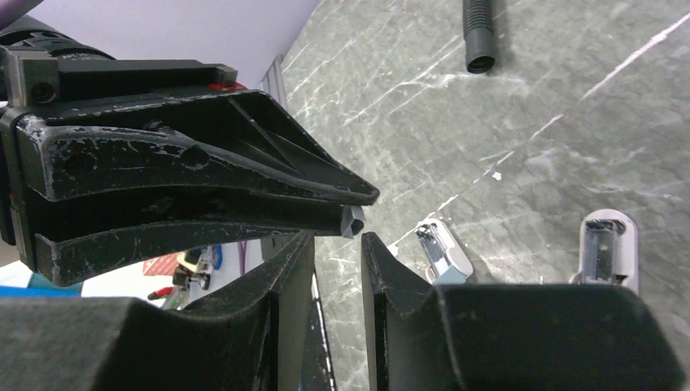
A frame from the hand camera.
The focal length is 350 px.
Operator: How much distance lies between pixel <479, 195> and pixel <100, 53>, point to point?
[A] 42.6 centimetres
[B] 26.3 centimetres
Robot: B
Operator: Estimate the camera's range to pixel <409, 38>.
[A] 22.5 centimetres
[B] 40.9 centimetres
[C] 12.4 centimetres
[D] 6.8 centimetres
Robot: B
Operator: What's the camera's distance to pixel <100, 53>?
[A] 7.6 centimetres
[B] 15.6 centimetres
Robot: B
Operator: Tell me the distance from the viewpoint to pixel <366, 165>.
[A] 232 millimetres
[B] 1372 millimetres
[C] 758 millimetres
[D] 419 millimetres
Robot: D
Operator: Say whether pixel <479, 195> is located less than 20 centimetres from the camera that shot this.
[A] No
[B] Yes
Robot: A
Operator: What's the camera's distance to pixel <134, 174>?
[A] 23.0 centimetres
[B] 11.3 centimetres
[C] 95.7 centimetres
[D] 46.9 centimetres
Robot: B
